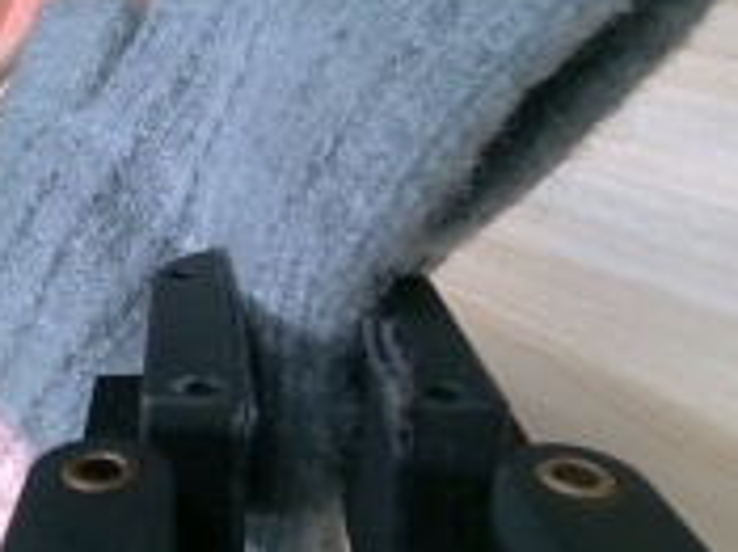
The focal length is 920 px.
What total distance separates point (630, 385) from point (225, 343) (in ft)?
0.566

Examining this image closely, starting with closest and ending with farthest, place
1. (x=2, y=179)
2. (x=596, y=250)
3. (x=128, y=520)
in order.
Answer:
(x=128, y=520)
(x=2, y=179)
(x=596, y=250)

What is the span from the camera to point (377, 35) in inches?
3.83

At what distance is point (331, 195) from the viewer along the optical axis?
3.74 inches

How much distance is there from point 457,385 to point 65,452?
32mm

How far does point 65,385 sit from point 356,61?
0.178 feet

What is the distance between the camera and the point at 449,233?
3.77 inches

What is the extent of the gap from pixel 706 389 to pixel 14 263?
0.164 m

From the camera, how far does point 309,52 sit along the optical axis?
0.105 metres

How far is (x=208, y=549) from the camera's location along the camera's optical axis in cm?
7.4

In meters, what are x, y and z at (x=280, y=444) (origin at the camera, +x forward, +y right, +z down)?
(0.091, -0.009, 0.017)

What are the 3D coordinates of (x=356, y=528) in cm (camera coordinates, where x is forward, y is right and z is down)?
(8.9, -0.2, 2.4)

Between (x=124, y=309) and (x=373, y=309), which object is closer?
(x=373, y=309)

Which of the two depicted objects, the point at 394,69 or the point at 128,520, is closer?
the point at 128,520

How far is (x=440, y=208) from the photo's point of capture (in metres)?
0.094

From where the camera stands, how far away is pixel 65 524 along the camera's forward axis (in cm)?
6.0

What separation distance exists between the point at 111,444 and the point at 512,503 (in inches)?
1.16

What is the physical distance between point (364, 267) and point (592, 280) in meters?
0.167

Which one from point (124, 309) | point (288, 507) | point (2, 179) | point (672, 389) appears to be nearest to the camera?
point (288, 507)

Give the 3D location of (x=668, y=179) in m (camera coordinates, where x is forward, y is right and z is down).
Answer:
(0.250, 0.074, -0.025)

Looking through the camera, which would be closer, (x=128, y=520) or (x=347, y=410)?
(x=128, y=520)

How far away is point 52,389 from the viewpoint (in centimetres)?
11.4

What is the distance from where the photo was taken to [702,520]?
21.9 centimetres
